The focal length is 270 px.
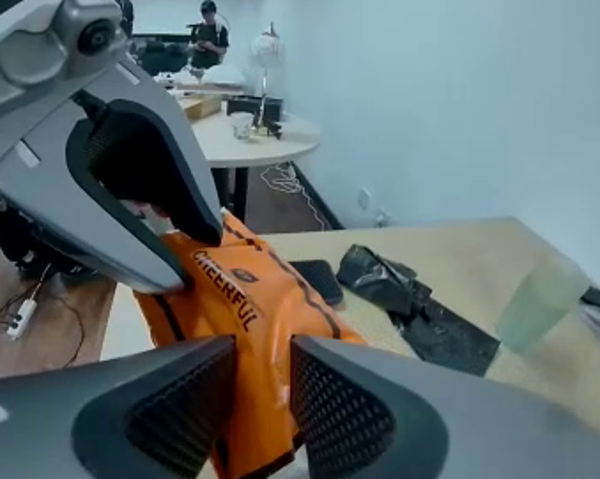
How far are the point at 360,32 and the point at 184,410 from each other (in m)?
1.904

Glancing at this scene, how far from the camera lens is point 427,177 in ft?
3.536

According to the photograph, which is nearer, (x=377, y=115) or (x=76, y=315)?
(x=76, y=315)

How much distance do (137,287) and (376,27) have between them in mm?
1733

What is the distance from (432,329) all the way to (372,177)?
1.192 meters

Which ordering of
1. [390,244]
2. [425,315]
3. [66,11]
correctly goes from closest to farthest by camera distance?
[66,11] → [425,315] → [390,244]

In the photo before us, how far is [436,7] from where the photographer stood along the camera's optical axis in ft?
2.815

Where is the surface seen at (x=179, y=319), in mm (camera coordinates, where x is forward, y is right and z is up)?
(126, -60, -42)

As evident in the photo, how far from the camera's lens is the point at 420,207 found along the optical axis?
112.9cm

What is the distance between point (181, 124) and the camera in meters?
0.132

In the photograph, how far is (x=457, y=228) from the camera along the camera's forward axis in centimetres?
59.8

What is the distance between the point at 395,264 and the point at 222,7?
5513 mm

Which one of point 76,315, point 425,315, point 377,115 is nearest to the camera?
point 425,315

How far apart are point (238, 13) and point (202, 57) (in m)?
1.860

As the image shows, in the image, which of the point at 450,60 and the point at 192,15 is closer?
the point at 450,60

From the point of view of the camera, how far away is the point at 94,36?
66 millimetres

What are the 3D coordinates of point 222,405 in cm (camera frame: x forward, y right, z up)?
(9.8, -3.0, -6.8)

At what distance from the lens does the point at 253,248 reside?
0.488 ft

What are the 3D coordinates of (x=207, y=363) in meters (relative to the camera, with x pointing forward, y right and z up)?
(0.087, -0.031, -0.044)

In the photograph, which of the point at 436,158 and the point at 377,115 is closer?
the point at 436,158

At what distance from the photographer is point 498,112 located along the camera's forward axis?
747 millimetres

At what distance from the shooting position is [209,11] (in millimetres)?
2823

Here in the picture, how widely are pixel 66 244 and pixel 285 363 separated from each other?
10.2 centimetres
